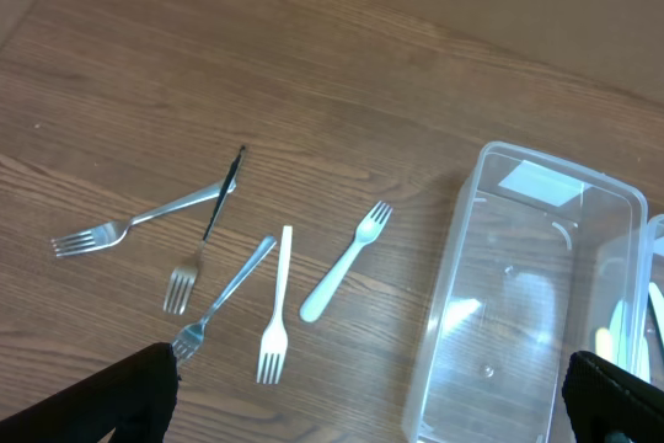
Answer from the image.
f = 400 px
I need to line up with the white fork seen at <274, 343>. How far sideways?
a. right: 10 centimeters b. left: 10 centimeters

b

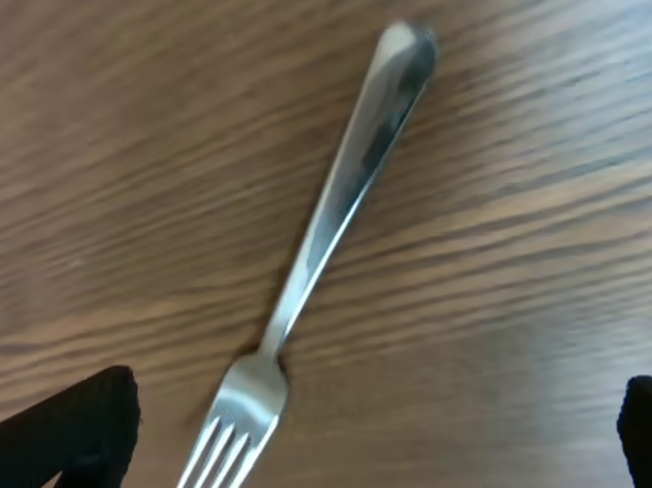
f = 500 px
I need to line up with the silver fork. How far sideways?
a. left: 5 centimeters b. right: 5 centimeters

a

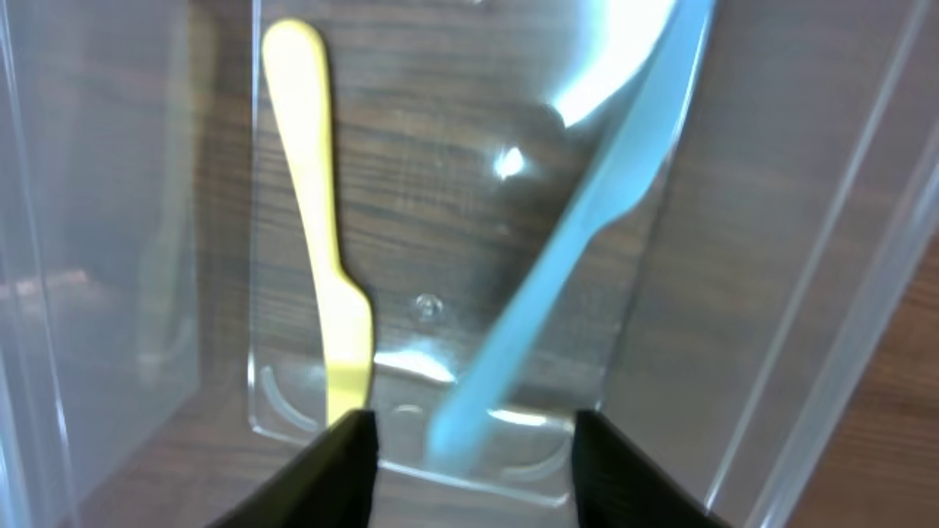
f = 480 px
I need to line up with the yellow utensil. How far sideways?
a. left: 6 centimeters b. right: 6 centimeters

a

